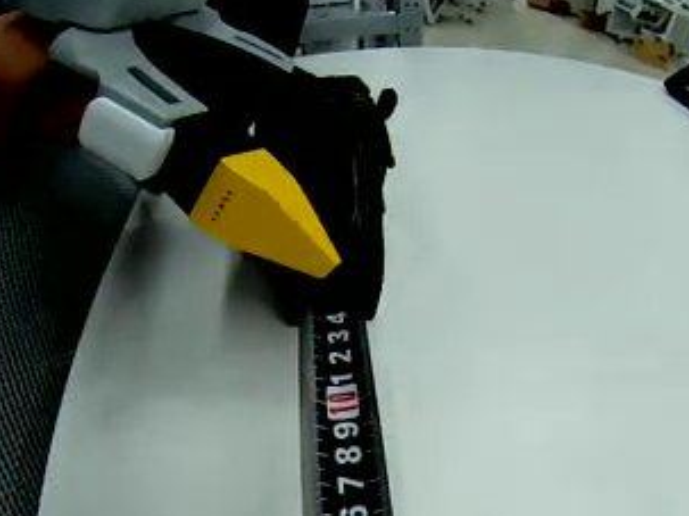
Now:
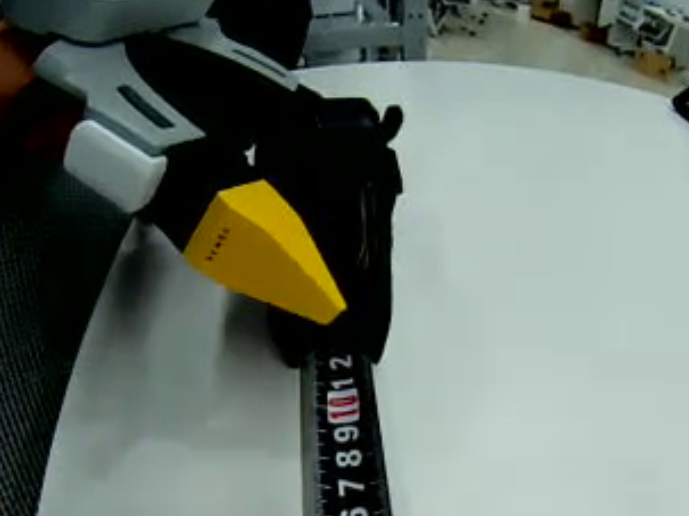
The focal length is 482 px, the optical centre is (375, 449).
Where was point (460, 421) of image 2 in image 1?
[453, 375]
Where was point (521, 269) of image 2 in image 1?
[513, 238]
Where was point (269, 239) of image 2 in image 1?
[269, 200]
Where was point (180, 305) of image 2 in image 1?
[185, 274]
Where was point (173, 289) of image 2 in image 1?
[177, 260]
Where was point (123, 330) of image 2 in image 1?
[129, 300]
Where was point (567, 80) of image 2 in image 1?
[562, 65]
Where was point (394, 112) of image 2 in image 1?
[388, 94]
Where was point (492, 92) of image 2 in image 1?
[487, 75]
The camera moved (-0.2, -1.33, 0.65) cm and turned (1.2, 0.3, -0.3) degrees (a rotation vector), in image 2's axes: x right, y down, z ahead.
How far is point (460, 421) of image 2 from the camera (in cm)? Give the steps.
Same point in image 1: (453, 375)
Lens distortion: small
With the camera's turn undone = (453, 375) rotated by (-1.2, -0.3, 0.3) degrees = (451, 386)
Shift in y = 386 - 421 = -35 px
Pixels from centre = 386 - 449 = -63 px
Depth = (focal length * move down - pixels from centre * move ahead) / shift = (482 * (-1.33) - (-63) * 0.65) / (-35) = (-641.06 - (-40.95)) / (-35) = -600.11 / (-35) = 17.1 cm
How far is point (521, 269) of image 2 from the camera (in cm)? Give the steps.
Same point in image 1: (513, 238)
Lens distortion: too large to triangulate
Depth: about 20.5 cm
